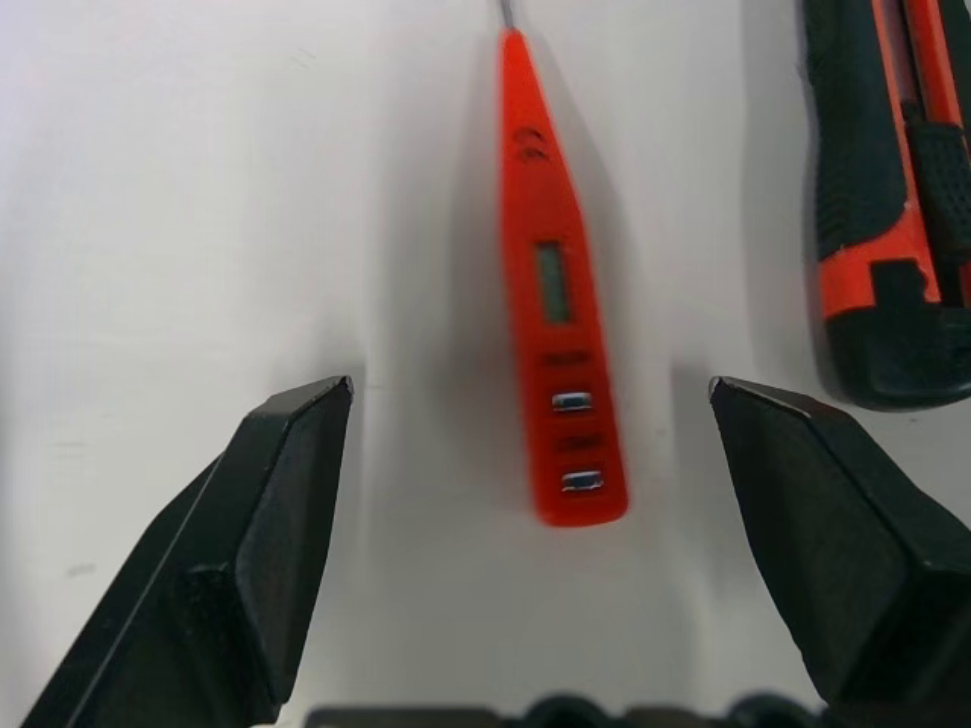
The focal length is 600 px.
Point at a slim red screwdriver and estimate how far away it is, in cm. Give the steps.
Location: (559, 349)
Endpoints: (505, 278), (592, 264)
Apparent size = sqrt((592 - 505)**2 + (278 - 264)**2) = 88 px
Physical size ~ 1.5 cm
Distance = focal length * physical size / apparent size = 600 * 1.5 / 88 = 10.2 cm
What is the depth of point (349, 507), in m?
0.102
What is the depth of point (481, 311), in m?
0.109
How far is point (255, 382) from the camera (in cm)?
10.5
